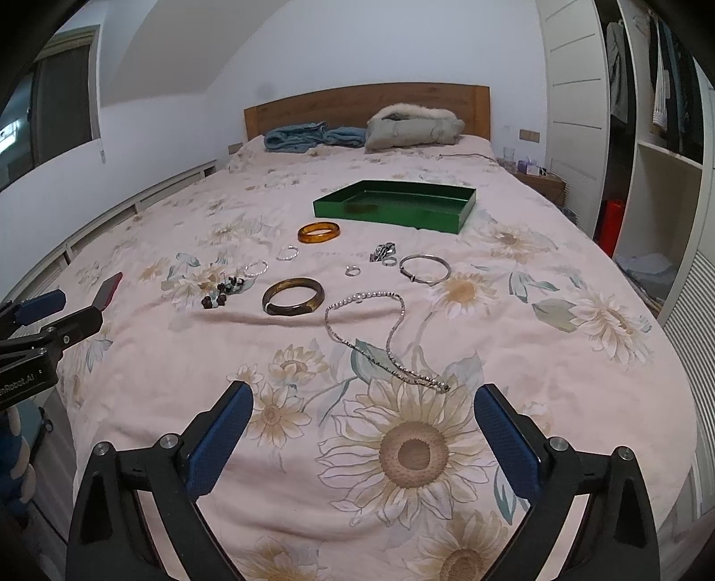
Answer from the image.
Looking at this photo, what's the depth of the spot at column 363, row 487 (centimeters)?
From the viewpoint of this photo, the spot at column 363, row 487 is 15.7 cm away.

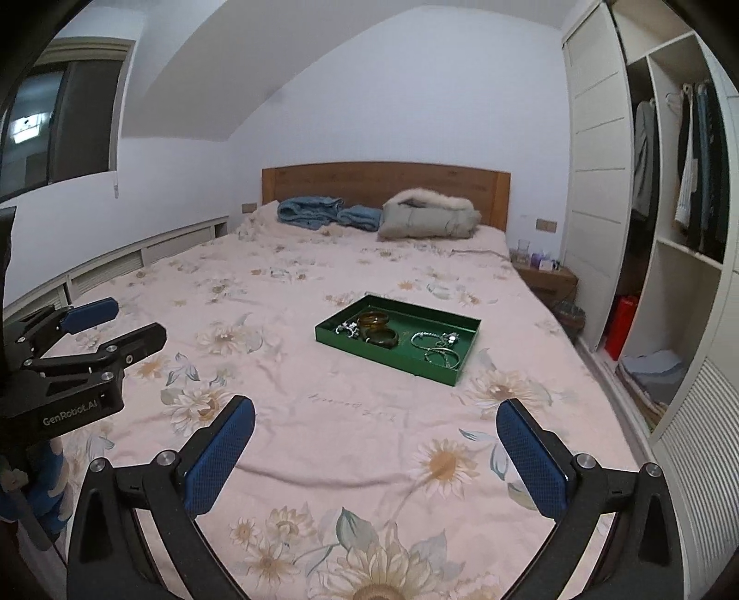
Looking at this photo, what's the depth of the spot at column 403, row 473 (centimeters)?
From the viewpoint of this photo, the spot at column 403, row 473 is 30.7 cm away.

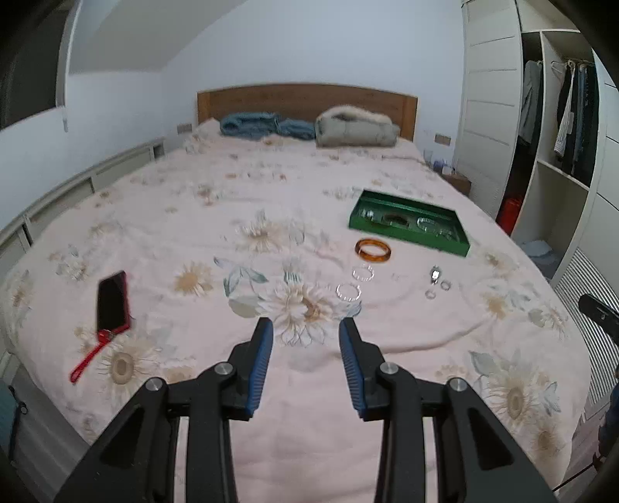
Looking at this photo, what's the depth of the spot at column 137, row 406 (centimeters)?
From the viewpoint of this photo, the spot at column 137, row 406 is 5.1 cm away.

